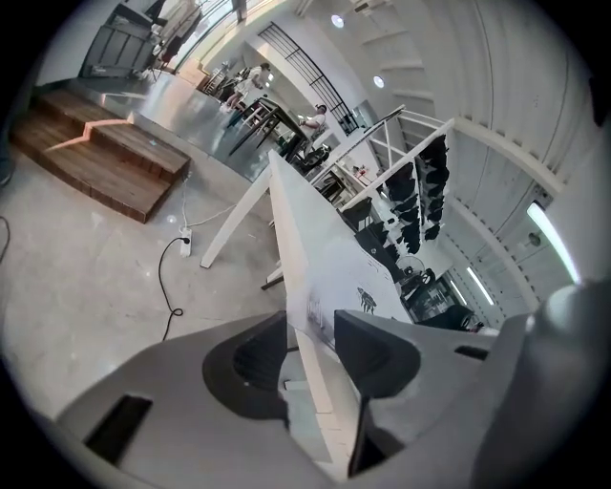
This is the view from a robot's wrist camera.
From the lens, the point at x=404, y=170 is about 856mm away.
Measured from the camera, the point at x=352, y=294 is 157mm away.
In camera coordinates, the point at x=316, y=326 has a depth of 94mm.
The picture puts the point at x=263, y=287 at a depth of 967mm.
Seen from the camera, the point at x=284, y=174 lies at a depth of 355mm.
The scene depth at the point at x=187, y=223 is 794mm.
